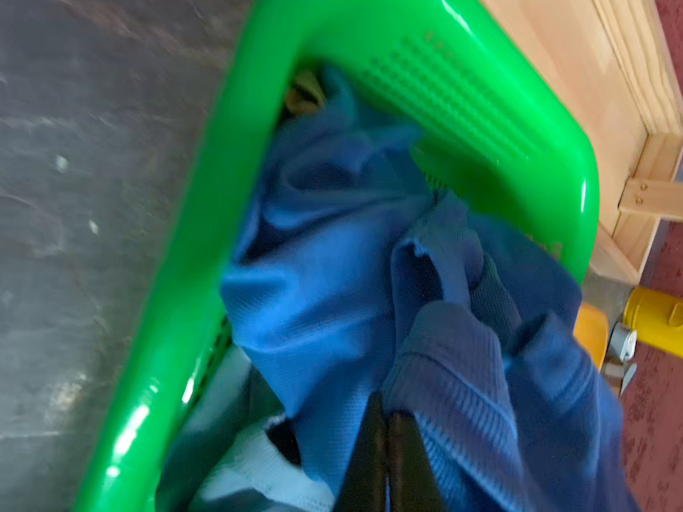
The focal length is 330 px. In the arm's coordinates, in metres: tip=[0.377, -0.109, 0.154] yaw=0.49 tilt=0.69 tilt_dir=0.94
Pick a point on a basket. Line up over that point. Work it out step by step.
Basket: at (367, 7)
Going straight down, the gripper lands at: (307, 325)
Gap right in the image ≈ 0.030 m
Gap up in the image ≈ 0.121 m
Image right, in the arm's axes = (cos(yaw), sin(yaw)) = (cos(0.49), sin(0.49)) = (0.882, 0.471)
Image up, in the arm's axes = (-sin(yaw), cos(yaw)) = (-0.471, 0.882)
Move = gap right × image right + gap up × image up = 0.030 × (0.882, 0.471) + 0.121 × (-0.471, 0.882) = (-0.031, 0.121) m
Goal = tip + move = (0.377, -0.109) + (-0.031, 0.121) = (0.346, 0.012) m
Distance to move = √((-0.031)² + 0.121²) = 0.125 m
Lined up already (within 0.02 m)? 0.125 ≥ 0.02, so no
